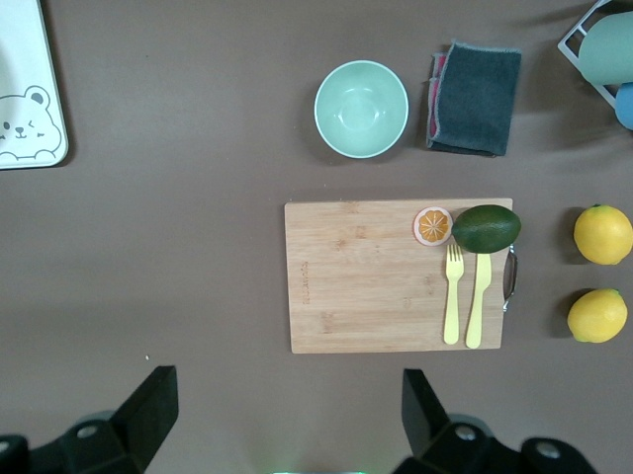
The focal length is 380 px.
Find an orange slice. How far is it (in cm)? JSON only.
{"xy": [433, 221], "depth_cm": 54.9}
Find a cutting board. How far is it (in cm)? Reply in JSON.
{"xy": [368, 286], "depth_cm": 57.6}
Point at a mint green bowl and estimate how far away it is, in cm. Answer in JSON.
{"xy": [361, 104], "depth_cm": 52.2}
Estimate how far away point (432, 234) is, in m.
0.553
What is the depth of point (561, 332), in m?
0.602
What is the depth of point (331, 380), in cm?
62.5
